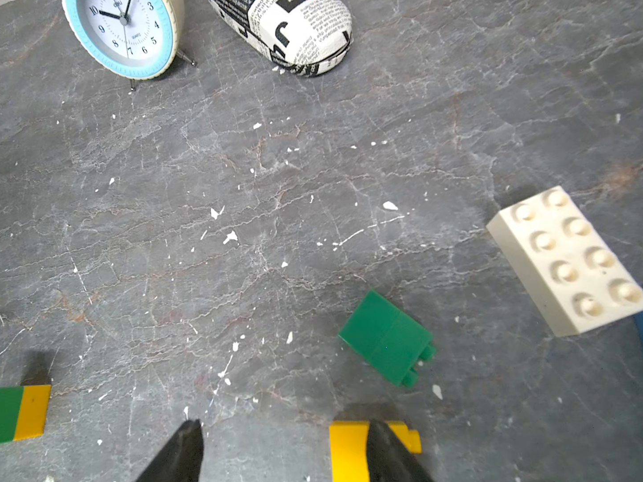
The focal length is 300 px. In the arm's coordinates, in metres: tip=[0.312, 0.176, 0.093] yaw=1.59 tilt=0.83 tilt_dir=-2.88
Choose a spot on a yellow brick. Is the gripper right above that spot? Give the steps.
Yellow brick: at (349, 463)
Going straight down, the gripper lands at: (324, 409)
Offset right in the picture ≈ 0.014 m
Offset up in the picture ≈ -0.020 m
Picture right, in the arm's axes = (cos(yaw), sin(yaw)) = (cos(1.59), sin(1.59)) = (-0.019, 1.000)
Picture up, in the arm's axes = (-sin(yaw), cos(yaw)) = (-1.000, -0.019)
Move = offset right · picture right + offset up · picture up = 0.014 · (-0.019, 1.000) + (-0.020) · (-1.000, -0.019) = (0.020, 0.014) m
New position = tip + move = (0.312, 0.176) + (0.020, 0.014) = (0.332, 0.190) m
Length of the move = √(0.020² + 0.014²) = 0.024 m
Lined up (within 0.02 m)? 0.024 ≥ 0.02, so no
